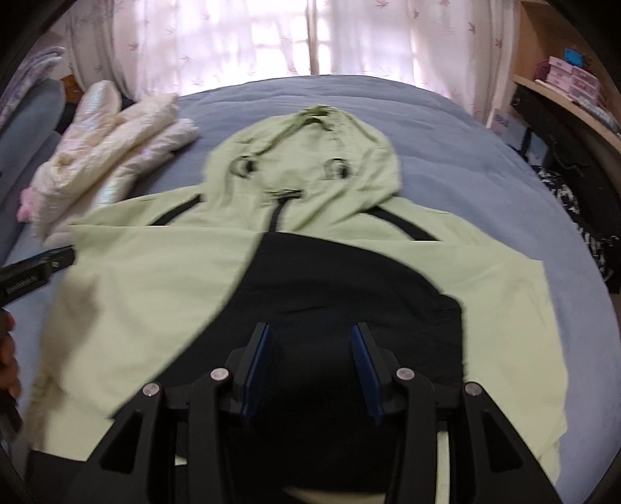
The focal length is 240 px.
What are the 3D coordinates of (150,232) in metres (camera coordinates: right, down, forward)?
(-0.185, -0.040, 0.225)

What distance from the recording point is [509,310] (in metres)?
0.163

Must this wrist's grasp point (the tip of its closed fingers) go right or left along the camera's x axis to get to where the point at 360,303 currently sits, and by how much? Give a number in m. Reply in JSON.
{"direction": "right", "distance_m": 0.035}

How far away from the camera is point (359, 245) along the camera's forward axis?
0.210 m

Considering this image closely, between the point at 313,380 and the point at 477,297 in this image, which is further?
the point at 477,297

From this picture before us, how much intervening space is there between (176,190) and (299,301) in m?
0.236

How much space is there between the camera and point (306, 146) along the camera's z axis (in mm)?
320

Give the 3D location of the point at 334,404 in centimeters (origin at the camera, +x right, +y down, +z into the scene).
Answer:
(1.3, 8.3, 12.7)

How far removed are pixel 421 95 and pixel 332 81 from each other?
1.057 ft

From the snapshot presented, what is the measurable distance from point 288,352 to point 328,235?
0.114 meters

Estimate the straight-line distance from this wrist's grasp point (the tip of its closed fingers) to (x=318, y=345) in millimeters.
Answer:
27

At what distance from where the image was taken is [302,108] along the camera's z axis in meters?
0.452

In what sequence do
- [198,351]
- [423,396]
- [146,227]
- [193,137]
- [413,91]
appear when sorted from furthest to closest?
[413,91], [193,137], [146,227], [198,351], [423,396]

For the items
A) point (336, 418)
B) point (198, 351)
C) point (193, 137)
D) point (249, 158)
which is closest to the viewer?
point (336, 418)

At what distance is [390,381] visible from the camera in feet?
0.244

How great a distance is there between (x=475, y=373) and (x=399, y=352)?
2.72 inches

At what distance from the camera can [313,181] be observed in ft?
0.863

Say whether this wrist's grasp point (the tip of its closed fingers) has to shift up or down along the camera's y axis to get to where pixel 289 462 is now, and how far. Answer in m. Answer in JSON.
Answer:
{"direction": "down", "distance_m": 0.080}

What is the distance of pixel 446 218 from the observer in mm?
237

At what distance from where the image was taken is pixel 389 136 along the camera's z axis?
0.368 meters

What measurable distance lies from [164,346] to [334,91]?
2.453 feet

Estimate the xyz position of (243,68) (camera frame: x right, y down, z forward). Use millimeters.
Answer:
(-316, -913, 776)

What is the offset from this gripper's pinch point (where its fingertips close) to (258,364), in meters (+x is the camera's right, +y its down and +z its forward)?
(-0.023, 0.003, -0.041)

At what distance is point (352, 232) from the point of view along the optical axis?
0.719ft

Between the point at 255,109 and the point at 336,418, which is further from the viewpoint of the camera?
the point at 255,109

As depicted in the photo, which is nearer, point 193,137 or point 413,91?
point 193,137

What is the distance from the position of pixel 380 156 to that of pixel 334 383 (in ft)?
0.944
